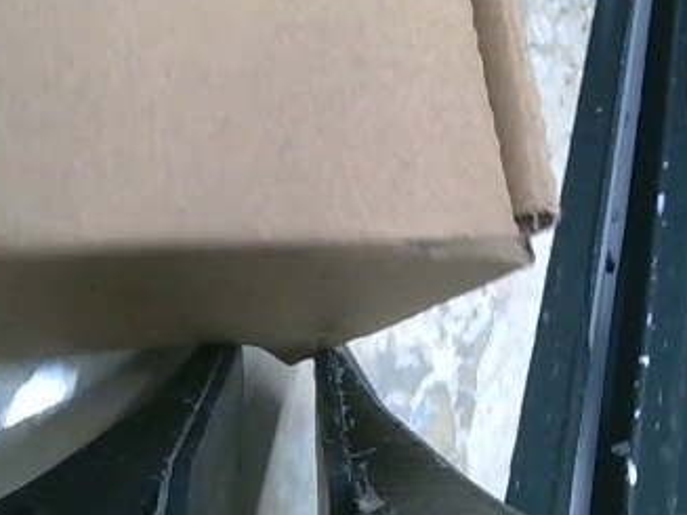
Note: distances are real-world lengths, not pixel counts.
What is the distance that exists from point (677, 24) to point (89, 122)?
28.1 cm

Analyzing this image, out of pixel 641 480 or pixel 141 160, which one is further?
pixel 641 480

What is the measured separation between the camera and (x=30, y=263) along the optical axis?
0.081 m

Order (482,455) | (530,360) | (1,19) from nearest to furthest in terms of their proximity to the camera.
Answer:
(1,19), (482,455), (530,360)

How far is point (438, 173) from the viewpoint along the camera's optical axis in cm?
9.7

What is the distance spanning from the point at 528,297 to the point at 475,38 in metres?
0.118

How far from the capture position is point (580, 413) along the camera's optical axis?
0.223m

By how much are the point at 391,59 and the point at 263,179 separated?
0.026 metres

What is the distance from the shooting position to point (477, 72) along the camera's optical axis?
0.106 m

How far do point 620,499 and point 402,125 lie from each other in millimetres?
157

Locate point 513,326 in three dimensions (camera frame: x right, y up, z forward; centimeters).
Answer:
(4.3, -1.7, 20.9)

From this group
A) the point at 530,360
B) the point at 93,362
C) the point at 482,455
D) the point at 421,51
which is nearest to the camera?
the point at 421,51

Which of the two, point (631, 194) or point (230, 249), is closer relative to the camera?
point (230, 249)

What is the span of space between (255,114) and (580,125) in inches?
7.37

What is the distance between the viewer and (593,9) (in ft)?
0.900

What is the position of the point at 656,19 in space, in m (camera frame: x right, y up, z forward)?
(0.121, 0.092, 0.314)

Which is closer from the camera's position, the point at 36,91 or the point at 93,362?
the point at 36,91

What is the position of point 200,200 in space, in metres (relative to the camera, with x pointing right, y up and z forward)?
(-0.015, 0.006, 0.084)

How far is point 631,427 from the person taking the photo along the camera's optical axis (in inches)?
8.92

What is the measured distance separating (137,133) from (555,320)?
163mm

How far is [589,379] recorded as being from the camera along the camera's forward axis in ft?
0.751

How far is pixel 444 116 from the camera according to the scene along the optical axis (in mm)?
101

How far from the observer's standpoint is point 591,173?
0.826ft
